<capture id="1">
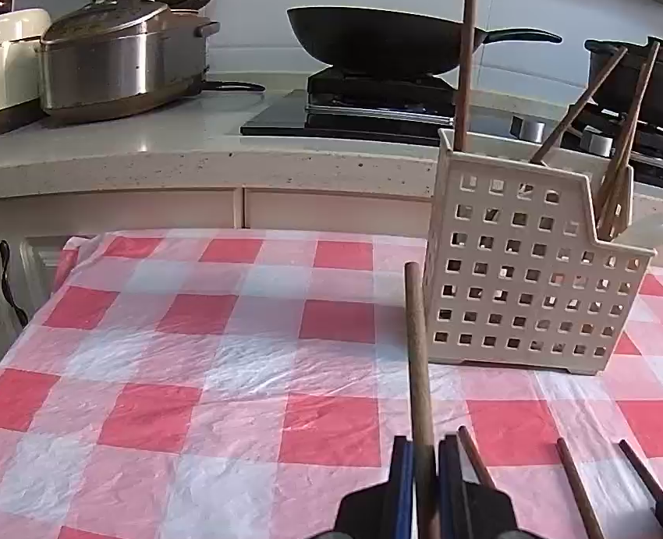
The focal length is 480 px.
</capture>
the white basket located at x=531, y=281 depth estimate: 28.4 centimetres
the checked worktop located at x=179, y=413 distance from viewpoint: 27.2 centimetres
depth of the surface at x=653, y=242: 26.1 centimetres
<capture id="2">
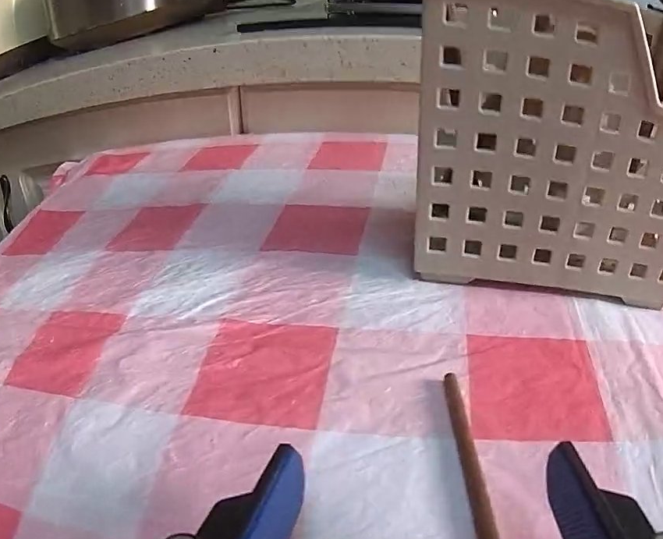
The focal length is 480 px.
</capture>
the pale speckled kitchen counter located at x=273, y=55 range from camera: 37.3 centimetres
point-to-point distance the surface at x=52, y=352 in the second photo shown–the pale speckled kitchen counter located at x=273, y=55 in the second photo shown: 28.0 centimetres
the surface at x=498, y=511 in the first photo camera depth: 8.1 centimetres
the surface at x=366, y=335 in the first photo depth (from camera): 35.1 centimetres
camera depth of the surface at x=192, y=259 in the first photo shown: 45.7 centimetres
